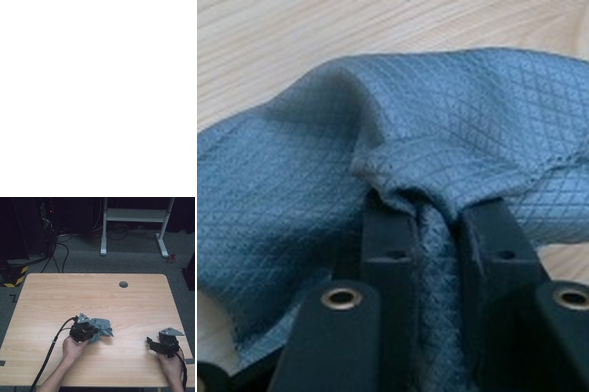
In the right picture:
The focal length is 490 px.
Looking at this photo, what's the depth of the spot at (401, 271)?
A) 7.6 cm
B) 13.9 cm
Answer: A
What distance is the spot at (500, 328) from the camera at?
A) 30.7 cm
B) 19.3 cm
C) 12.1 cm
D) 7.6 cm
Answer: D
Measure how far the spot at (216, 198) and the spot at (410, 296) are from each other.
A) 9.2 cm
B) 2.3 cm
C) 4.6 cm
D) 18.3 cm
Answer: C
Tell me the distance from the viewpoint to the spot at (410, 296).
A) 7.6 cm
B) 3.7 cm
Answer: A
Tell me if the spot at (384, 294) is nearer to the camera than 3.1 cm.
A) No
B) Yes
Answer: A
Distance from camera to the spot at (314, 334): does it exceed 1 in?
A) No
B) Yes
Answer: B
